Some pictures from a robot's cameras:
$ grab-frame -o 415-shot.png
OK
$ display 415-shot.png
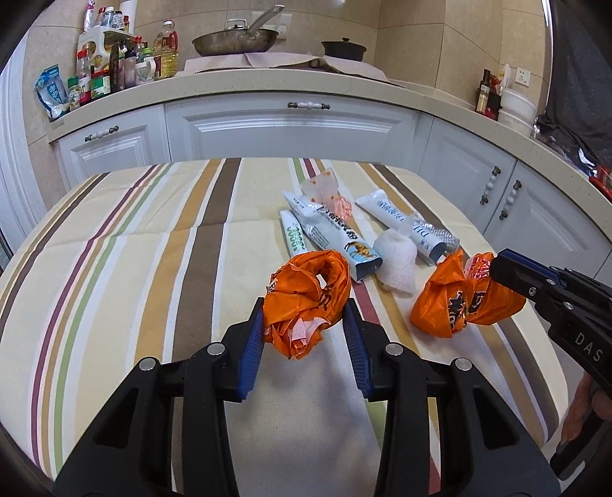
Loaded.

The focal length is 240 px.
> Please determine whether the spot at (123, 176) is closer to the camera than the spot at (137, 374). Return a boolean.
false
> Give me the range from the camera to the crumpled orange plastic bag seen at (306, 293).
10.8 cm
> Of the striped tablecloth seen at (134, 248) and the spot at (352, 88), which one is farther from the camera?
the spot at (352, 88)
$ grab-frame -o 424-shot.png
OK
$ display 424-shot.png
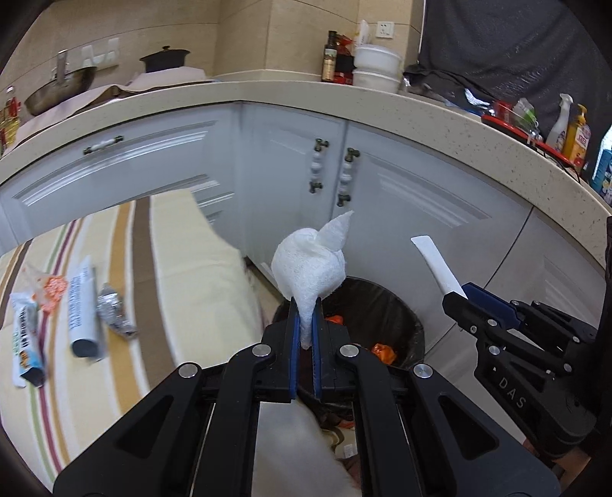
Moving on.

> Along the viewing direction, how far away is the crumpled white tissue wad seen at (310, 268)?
11.9 cm
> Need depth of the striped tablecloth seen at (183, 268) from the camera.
21.9 cm
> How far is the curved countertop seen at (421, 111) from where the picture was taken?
25.3 cm
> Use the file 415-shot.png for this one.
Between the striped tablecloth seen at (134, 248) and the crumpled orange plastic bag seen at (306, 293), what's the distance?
21.3 cm
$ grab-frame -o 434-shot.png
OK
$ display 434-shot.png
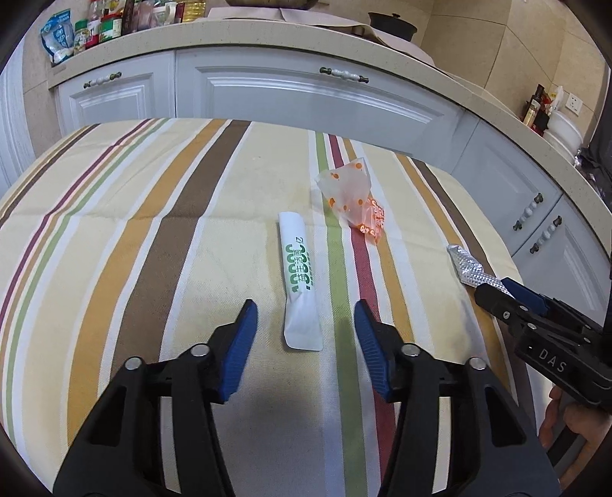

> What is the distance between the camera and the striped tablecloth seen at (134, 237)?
14.1 cm
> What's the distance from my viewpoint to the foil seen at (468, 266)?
17.2 cm
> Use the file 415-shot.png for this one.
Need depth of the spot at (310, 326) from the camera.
9.8 cm
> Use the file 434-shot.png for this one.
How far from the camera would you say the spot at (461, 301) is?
16.3 cm
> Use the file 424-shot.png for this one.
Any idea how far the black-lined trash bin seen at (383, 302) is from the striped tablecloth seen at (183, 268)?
38.0 cm
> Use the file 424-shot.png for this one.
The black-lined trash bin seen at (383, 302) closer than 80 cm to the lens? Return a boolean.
true
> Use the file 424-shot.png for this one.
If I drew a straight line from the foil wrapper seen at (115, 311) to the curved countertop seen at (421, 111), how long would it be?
41.0 cm
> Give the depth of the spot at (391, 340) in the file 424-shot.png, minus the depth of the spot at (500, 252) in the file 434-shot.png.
19.3 cm
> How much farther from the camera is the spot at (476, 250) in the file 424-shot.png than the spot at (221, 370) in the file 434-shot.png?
22.5 cm
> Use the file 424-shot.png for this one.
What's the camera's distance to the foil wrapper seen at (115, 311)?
14.4 cm
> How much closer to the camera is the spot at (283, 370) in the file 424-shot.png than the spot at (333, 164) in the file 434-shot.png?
19.0 cm
